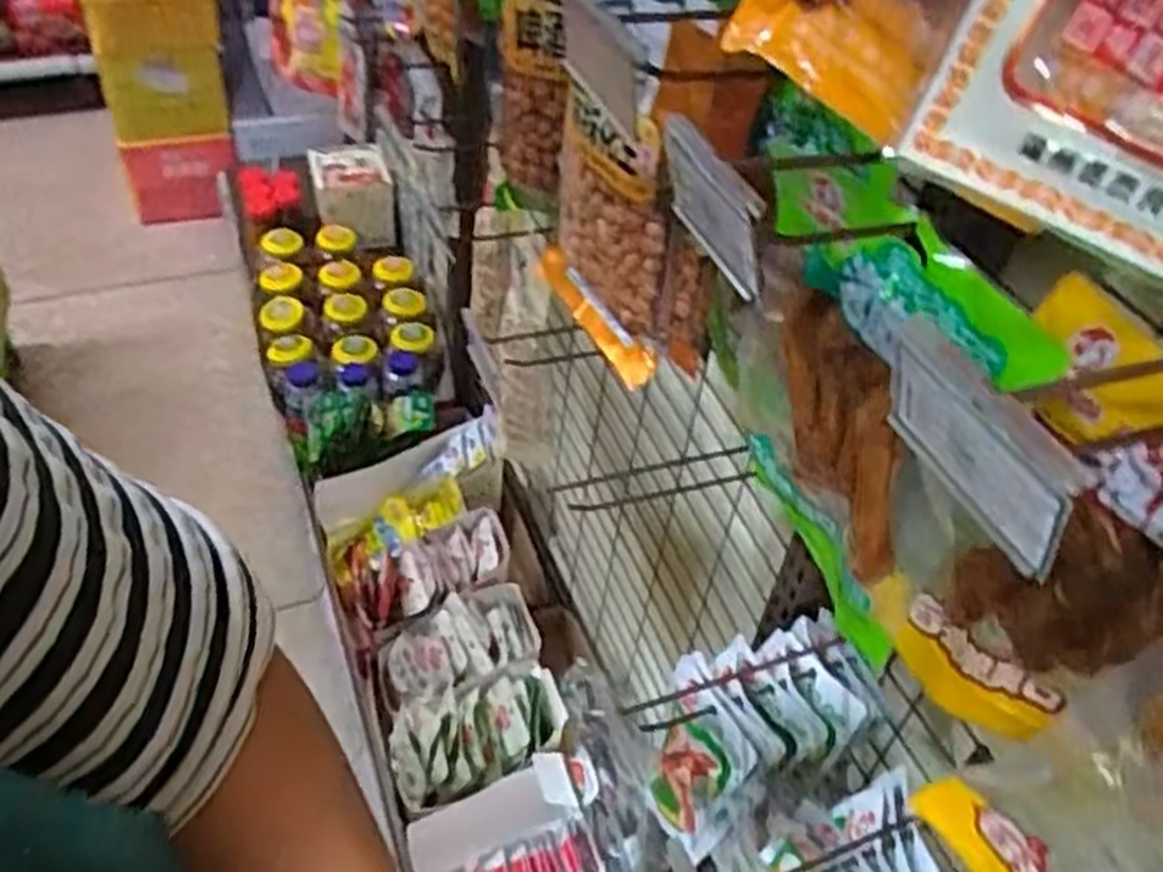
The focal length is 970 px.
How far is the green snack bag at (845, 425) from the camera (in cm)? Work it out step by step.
Edge pixels: (861, 245), (1036, 577)
Real span ≈ 18.2 cm
Span in the image = √((1036 - 861)² + (577 - 245)²) = 375 px
Depth = focal length · real span / span in the image = 970 · 18.2 / 375 = 47.1 cm
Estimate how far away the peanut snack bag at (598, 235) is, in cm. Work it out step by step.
Edge pixels: (648, 117), (623, 384)
Real span ≈ 17.4 cm
Span in the image = √((648 - 623)² + (384 - 117)²) = 268 px
Depth = focal length · real span / span in the image = 970 · 17.4 / 268 = 63.0 cm
